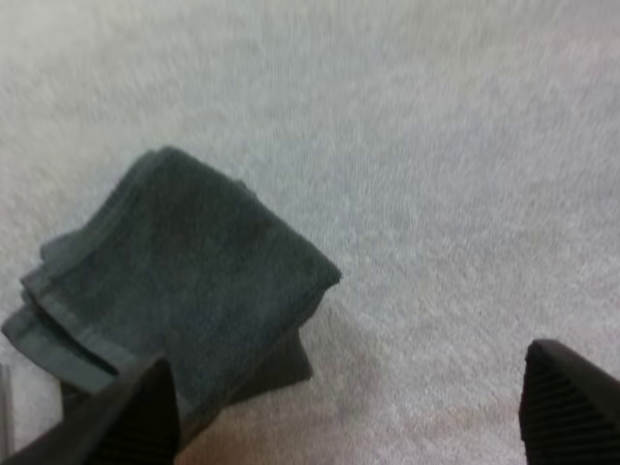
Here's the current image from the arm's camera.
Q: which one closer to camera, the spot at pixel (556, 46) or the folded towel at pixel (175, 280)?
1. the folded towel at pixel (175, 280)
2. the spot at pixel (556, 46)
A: 1. the folded towel at pixel (175, 280)
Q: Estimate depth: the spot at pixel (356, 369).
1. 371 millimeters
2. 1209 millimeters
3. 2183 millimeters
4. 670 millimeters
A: 1. 371 millimeters
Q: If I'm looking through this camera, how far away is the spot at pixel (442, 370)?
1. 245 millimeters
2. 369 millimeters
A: 2. 369 millimeters
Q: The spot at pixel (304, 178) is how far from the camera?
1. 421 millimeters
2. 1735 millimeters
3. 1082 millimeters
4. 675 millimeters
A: 1. 421 millimeters
